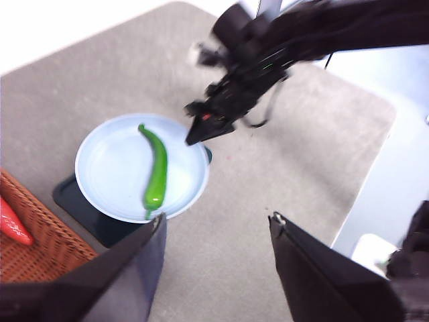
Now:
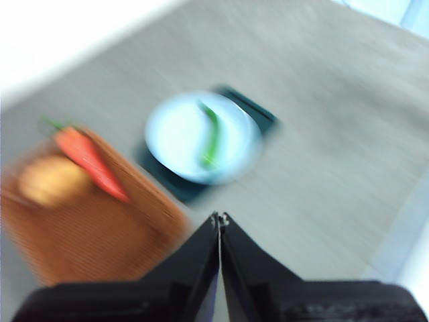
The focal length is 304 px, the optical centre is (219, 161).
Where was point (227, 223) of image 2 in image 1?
on the gripper
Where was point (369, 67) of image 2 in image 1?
[298, 105]
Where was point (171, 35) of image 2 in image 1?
[105, 64]
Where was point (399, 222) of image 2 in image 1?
hidden
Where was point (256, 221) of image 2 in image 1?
[192, 264]
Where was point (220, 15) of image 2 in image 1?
[157, 47]
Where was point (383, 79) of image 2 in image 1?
[311, 117]
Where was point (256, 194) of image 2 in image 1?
[192, 233]
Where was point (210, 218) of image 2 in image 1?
on the gripper
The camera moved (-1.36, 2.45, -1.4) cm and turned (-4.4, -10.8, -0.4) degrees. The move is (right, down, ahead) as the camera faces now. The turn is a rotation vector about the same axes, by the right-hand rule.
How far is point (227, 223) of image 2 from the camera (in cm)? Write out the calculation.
Same point in image 1: it moves with the camera, so can't triangulate
Depth by eye ≈ 11.9 cm
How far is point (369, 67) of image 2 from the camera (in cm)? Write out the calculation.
Same point in image 1: (298, 105)
Lens distortion: small
Without the rotation = (298, 105) rotated by (4.4, 10.8, 0.4) degrees = (366, 76)
Shift in y = 76 - 67 = 9 px, too small to triangulate
Depth by eye ≈ 72.6 cm
